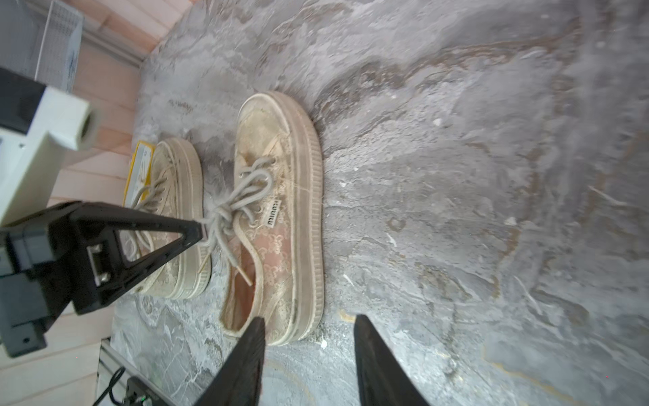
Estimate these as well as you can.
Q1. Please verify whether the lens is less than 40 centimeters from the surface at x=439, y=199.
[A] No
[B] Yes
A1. B

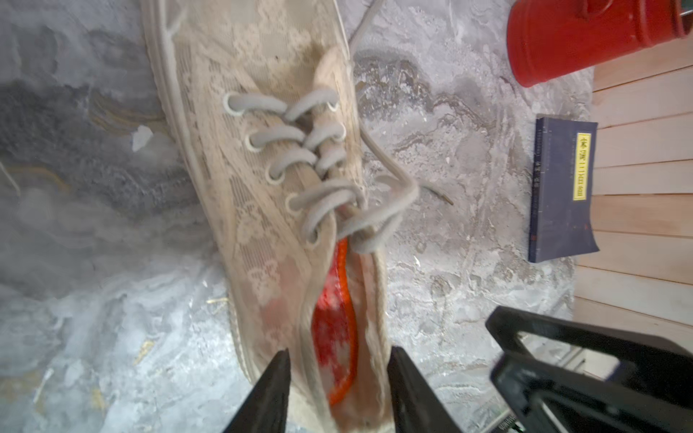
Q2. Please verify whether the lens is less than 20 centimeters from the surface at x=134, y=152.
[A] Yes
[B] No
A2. A

